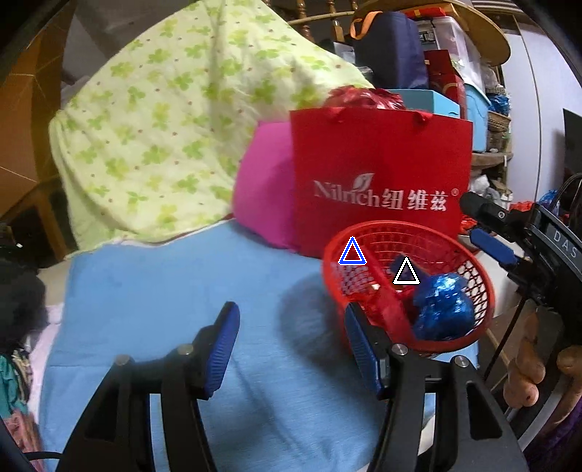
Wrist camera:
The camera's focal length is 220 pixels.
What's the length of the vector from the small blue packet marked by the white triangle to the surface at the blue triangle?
The estimated distance from the surface at the blue triangle to the small blue packet marked by the white triangle is 3.7 inches.
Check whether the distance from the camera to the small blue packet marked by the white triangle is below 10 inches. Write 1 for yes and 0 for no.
0
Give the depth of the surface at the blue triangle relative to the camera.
The distance between the lens and the surface at the blue triangle is 13.3 inches.
